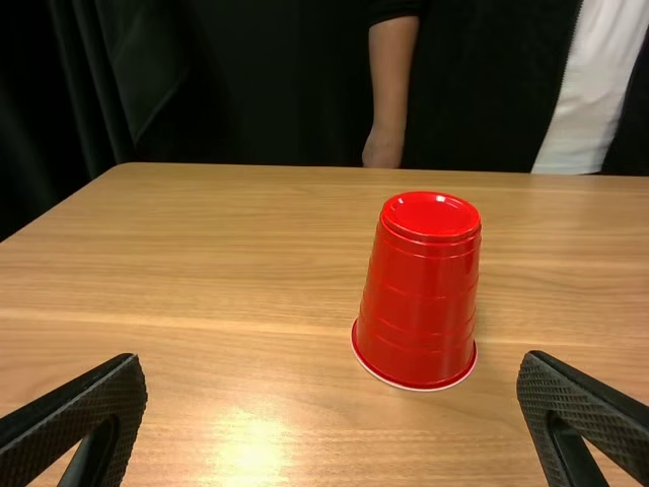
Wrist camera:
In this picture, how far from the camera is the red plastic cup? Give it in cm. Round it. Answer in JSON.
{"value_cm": 25}
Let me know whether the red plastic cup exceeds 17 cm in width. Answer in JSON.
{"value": false}
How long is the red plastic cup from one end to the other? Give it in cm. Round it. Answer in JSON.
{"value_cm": 13}
